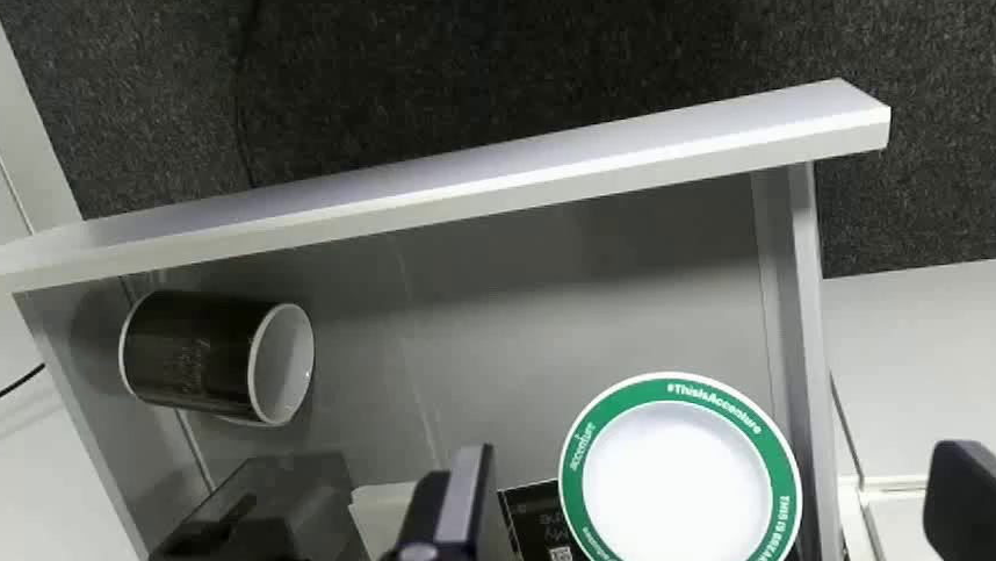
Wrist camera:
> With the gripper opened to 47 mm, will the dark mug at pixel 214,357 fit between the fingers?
No
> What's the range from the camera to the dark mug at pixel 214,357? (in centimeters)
53.0 cm
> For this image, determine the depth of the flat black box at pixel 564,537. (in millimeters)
618 mm
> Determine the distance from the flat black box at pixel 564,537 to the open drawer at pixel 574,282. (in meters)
0.202 m
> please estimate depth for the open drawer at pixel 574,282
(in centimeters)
54.9 cm
